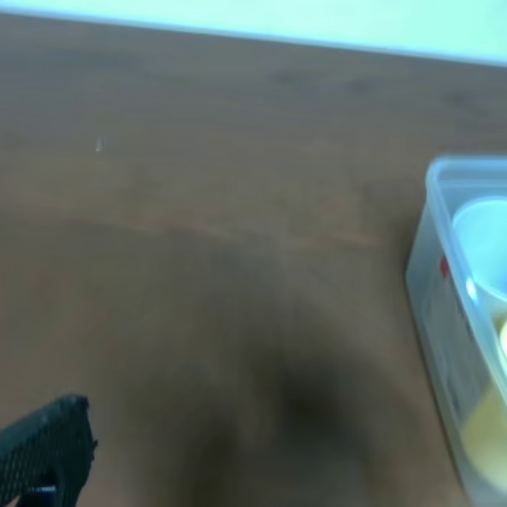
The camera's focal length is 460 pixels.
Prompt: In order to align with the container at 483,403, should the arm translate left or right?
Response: Right

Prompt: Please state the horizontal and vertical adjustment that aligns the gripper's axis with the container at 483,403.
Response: Right: 0.081 meters; down: 0.077 meters

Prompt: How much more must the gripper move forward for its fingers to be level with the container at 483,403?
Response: 0.082 meters

